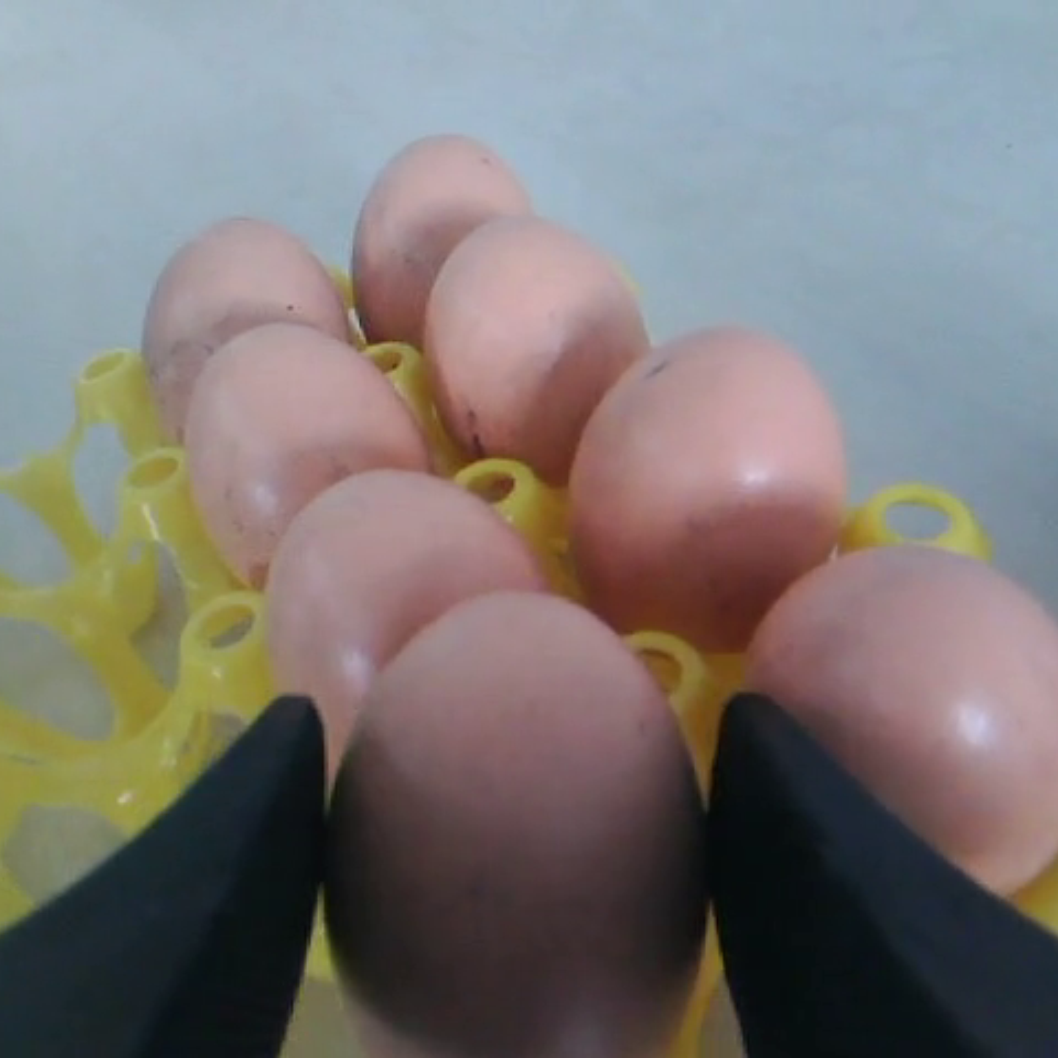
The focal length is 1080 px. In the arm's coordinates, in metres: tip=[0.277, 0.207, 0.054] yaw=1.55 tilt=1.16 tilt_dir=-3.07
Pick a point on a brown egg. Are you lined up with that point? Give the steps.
Brown egg: at (516, 882)
Where the gripper would land if lowered vertically: (525, 771)
Offset right in the picture ≈ 0.002 m
Offset up in the picture ≈ -0.020 m
Picture right, in the arm's axes = (cos(yaw), sin(yaw)) = (cos(1.55), sin(1.55)) = (0.021, 1.000)
Picture up, in the arm's axes = (-sin(yaw), cos(yaw)) = (-1.000, 0.021)
Move = offset right * picture right + offset up * picture up = 0.002 * (0.021, 1.000) + (-0.020) * (-1.000, 0.021) = (0.020, 0.002) m
New position = tip + move = (0.277, 0.207) + (0.020, 0.002) = (0.297, 0.209) m
Distance to move = sqrt(0.020^2 + 0.002^2) = 0.02010 m
Lined up (within 0.02 m)? 0.02010 >= 0.02, so no
